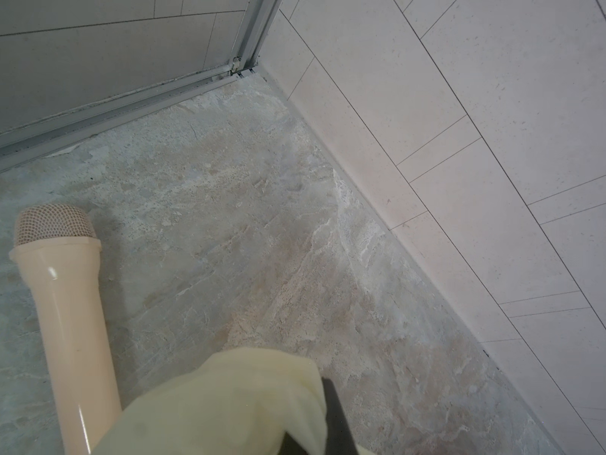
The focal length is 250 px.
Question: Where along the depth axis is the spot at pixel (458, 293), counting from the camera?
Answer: ~490mm

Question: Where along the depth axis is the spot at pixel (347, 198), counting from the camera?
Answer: ~417mm

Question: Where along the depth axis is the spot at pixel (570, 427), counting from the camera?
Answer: ~503mm

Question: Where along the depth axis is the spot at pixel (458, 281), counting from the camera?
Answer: ~480mm

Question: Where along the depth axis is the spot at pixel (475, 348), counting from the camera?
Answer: ~470mm

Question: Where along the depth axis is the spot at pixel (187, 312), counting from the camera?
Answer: ~244mm

